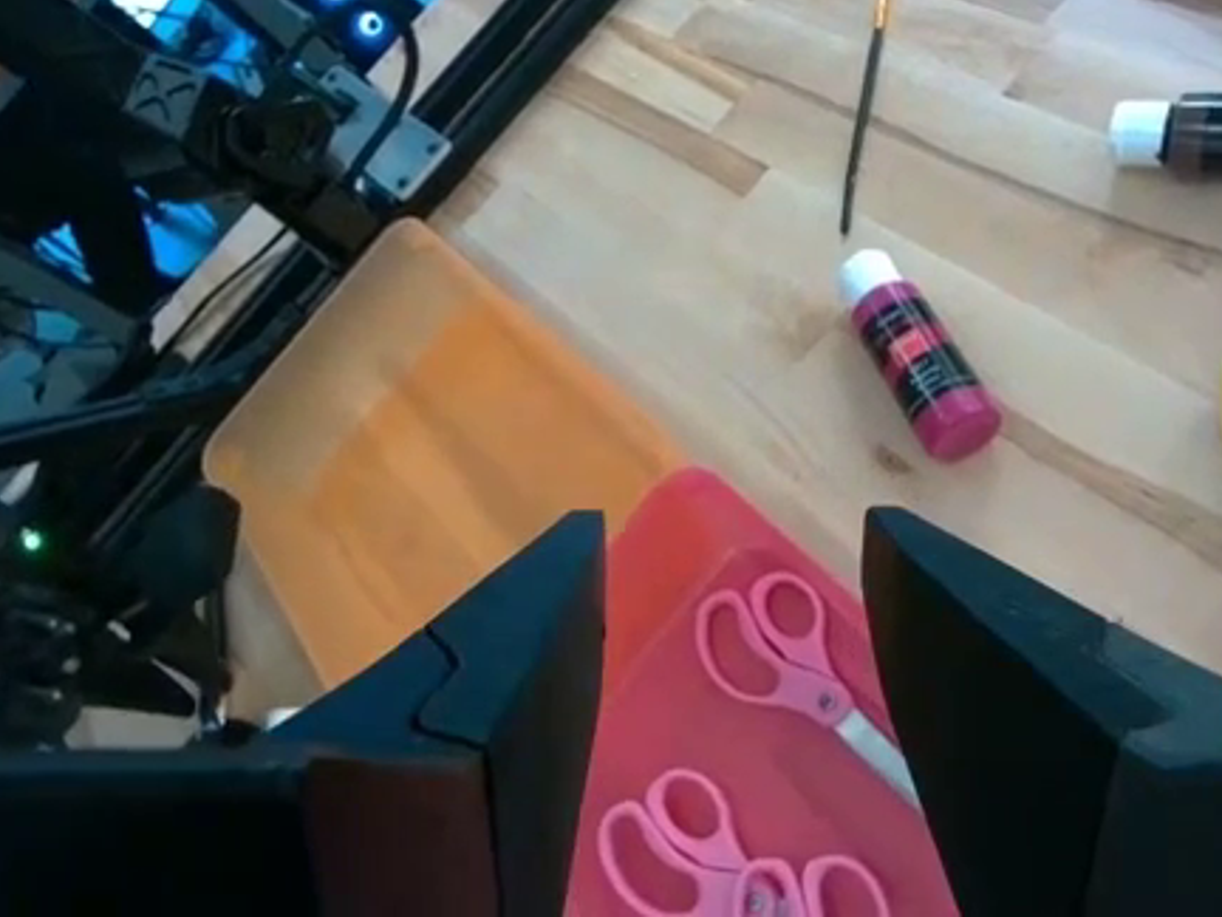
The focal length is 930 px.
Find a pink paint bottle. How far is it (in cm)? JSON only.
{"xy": [949, 408], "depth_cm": 36.3}
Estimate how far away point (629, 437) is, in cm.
46.9
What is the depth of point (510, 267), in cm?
56.5
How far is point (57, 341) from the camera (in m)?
1.819
